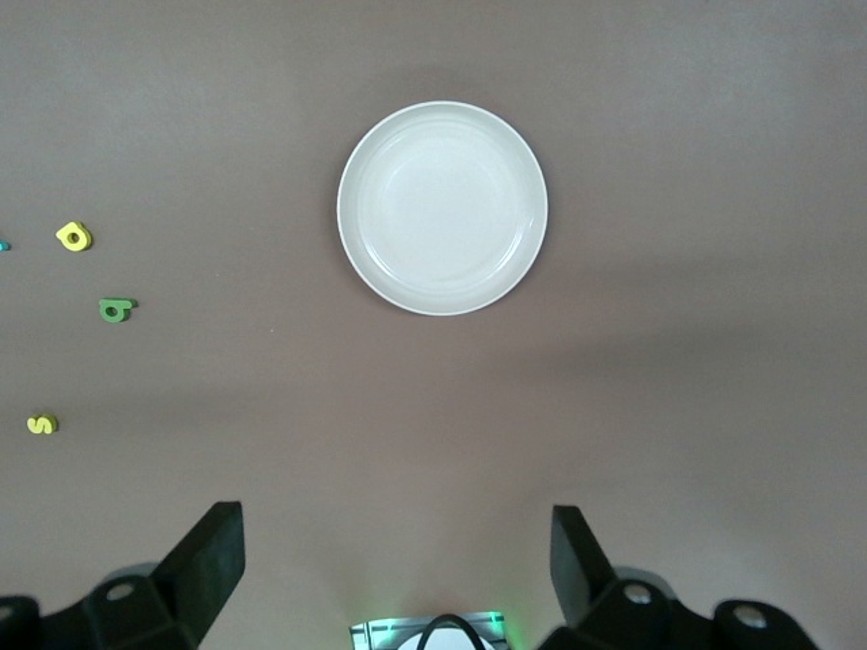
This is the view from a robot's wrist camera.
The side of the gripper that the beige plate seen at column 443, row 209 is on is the right.
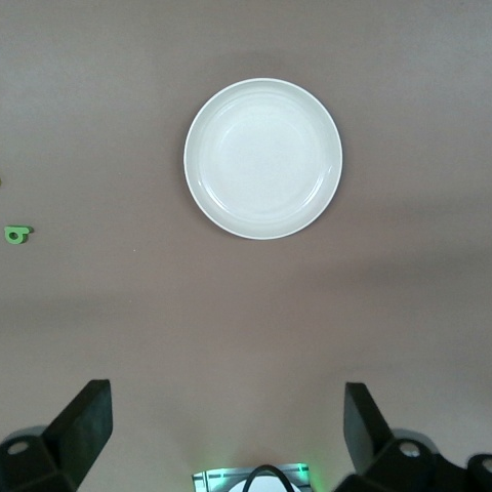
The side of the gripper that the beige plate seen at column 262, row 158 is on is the right.
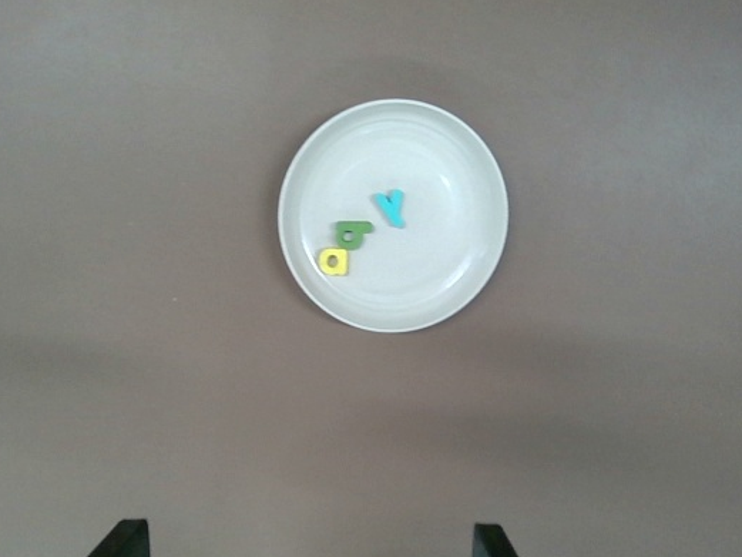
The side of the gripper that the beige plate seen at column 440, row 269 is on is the right.
